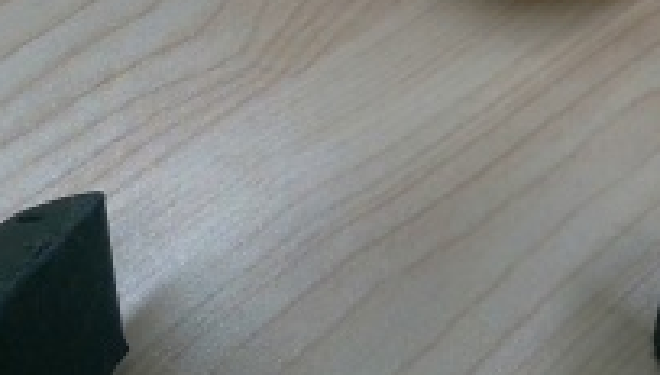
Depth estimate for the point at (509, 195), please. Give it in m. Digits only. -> 0.115
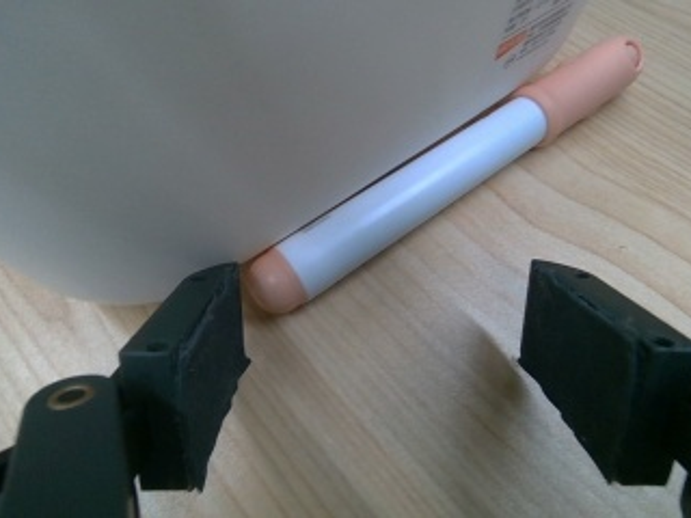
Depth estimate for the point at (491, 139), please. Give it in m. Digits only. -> 0.120
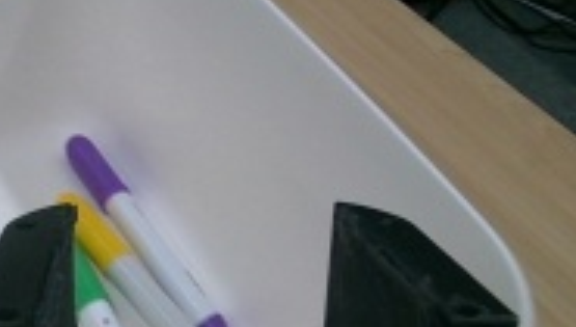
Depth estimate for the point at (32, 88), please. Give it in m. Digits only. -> 0.335
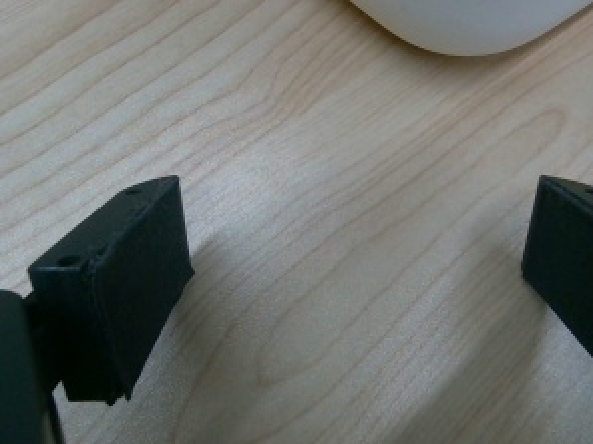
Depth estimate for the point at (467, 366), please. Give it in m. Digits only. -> 0.093
